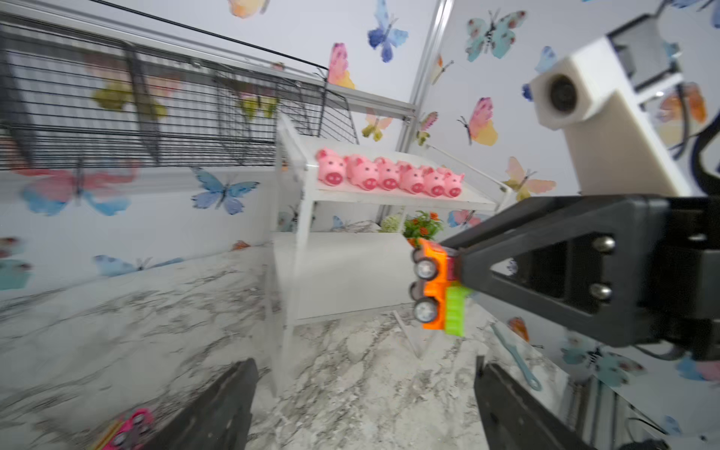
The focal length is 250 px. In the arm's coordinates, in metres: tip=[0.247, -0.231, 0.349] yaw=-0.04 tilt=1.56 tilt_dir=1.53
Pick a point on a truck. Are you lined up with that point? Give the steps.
Truck: pixel (435, 287)
Where the gripper would land if lowered vertically: below the picture
Error right in the picture ≈ 0.032 m
Error up in the picture ≈ 0.033 m
Picture right, in the arm's axes = (cos(yaw), sin(yaw)) = (cos(-0.04), sin(-0.04)) = (0.999, -0.040)
Picture up, in the arm's axes = (-sin(yaw), cos(yaw)) = (0.040, 0.999)
Move = error right × picture right + error up × picture up = 0.032 × (0.999, -0.040) + 0.033 × (0.040, 0.999) = (0.033, 0.032) m
New position = tip + move = (0.247, -0.231) + (0.033, 0.032) = (0.280, -0.199) m
Distance to move = √(0.033² + 0.032²) = 0.046 m
Lined up (within 0.02 m)? 0.046 ≥ 0.02, so no
